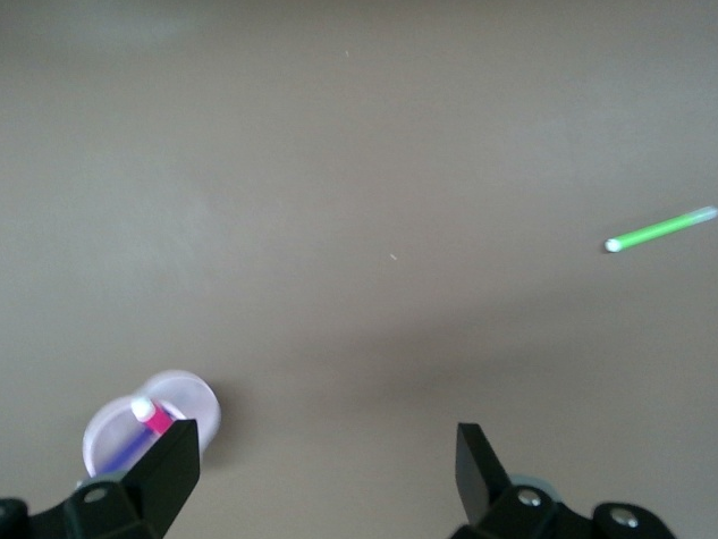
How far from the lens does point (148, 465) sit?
118 mm

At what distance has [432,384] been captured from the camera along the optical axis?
1.574 ft

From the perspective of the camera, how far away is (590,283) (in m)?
0.494

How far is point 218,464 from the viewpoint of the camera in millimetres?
461

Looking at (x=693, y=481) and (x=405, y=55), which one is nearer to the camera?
(x=405, y=55)

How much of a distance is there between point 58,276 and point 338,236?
0.288 m

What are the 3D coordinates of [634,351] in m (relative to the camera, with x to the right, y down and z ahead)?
(0.318, 0.094, 0.500)

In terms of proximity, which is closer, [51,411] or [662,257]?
[51,411]

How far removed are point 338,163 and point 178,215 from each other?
17.4 centimetres

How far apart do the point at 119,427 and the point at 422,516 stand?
0.327 meters

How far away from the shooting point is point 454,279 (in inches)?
18.90

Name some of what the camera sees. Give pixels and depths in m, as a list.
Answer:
- green pen (662, 229): 0.496 m
- holder (182, 398): 0.436 m

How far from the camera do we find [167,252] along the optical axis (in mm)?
453

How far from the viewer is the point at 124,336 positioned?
45.0 cm

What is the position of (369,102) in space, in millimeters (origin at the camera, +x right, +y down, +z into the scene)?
(11, -178, 469)

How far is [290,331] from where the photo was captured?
0.466m

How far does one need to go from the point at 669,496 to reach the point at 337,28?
65.1 centimetres
